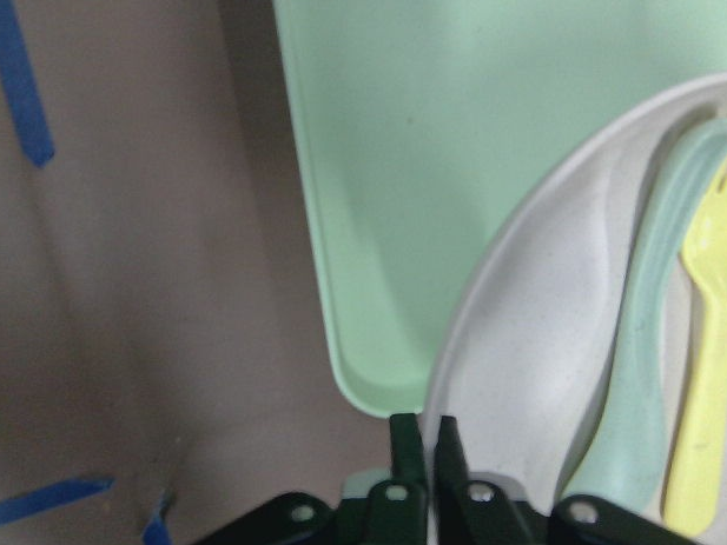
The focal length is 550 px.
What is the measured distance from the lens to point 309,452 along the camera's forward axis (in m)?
0.236

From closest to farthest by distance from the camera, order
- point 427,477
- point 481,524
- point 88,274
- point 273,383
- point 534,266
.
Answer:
point 481,524
point 427,477
point 534,266
point 88,274
point 273,383

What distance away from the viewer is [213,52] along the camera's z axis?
194 millimetres

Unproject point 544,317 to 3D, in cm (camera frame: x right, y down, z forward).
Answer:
(5.6, 1.4, 16.9)

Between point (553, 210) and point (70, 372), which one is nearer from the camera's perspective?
point (553, 210)

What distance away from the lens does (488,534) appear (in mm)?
100

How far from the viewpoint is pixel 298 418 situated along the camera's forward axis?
0.757 feet

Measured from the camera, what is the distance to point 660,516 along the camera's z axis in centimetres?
21.4

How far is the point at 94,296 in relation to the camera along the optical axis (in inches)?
7.96

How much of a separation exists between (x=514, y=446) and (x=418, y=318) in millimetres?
69

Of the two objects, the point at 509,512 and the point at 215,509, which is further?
the point at 215,509

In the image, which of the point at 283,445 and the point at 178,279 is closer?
the point at 178,279

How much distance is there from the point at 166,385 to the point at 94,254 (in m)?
0.057

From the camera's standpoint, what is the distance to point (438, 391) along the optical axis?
0.152 meters

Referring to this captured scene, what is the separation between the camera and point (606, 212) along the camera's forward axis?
0.159m

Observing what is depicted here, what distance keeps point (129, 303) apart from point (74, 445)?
0.059 m

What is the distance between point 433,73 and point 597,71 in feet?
0.238

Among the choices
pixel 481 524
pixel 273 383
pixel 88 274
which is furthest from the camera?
pixel 273 383

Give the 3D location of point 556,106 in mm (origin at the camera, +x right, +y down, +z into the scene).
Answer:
(78, -67, 219)

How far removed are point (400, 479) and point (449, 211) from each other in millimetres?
121

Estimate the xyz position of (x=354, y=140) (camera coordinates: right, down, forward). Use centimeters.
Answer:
(-0.3, -4.9, 20.3)

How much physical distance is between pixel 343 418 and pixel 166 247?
0.102 meters

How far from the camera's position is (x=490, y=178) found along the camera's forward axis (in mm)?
218
